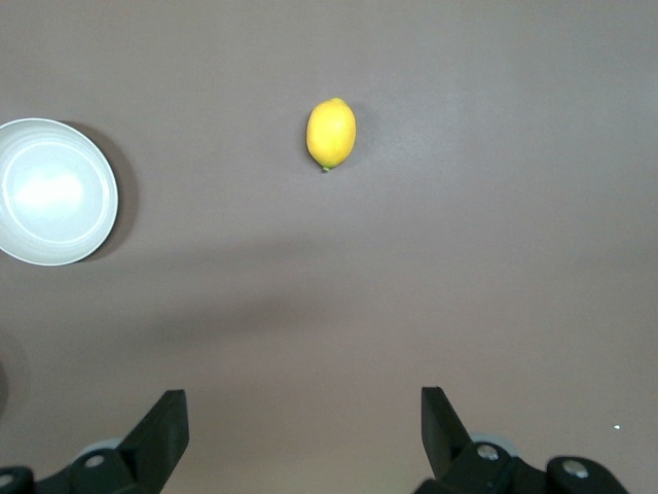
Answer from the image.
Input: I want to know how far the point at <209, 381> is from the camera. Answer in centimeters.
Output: 60.2 cm
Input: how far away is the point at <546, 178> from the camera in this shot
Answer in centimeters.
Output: 57.0 cm
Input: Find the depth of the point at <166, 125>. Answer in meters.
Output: 0.547 m
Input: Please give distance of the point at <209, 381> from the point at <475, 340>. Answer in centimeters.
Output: 40.9 cm
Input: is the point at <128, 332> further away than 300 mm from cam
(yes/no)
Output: yes
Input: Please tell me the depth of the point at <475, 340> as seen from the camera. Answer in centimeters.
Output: 60.3 cm
